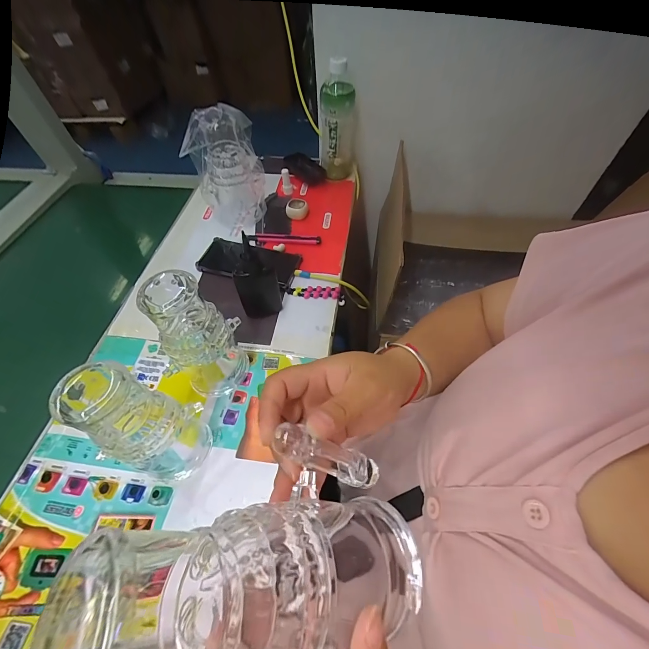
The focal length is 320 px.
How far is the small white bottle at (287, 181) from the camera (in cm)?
64.4
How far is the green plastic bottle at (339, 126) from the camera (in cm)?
61.2
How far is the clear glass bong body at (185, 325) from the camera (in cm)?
36.4
